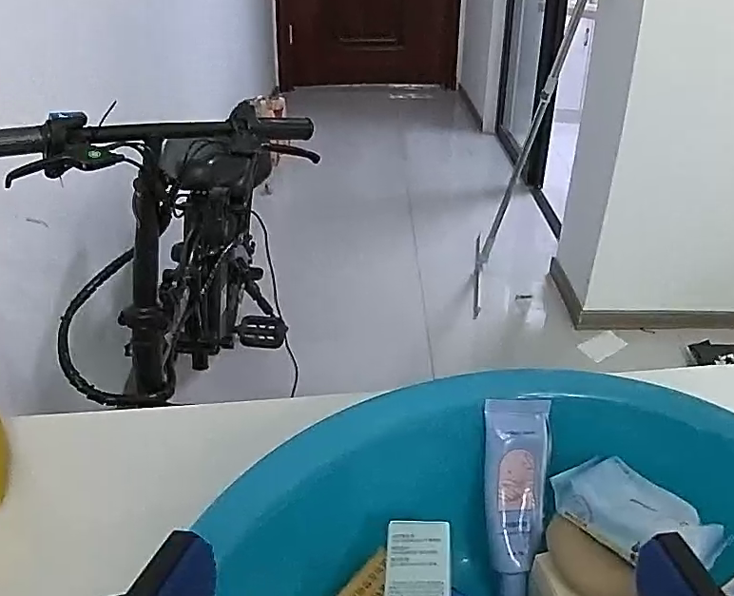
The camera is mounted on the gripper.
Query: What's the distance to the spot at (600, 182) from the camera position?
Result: 148.5 cm
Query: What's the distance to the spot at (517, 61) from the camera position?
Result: 270.6 cm
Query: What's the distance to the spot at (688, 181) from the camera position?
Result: 139.1 cm
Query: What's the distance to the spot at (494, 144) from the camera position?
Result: 303.0 cm
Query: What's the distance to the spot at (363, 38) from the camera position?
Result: 374.8 cm
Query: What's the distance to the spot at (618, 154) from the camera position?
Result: 136.8 cm
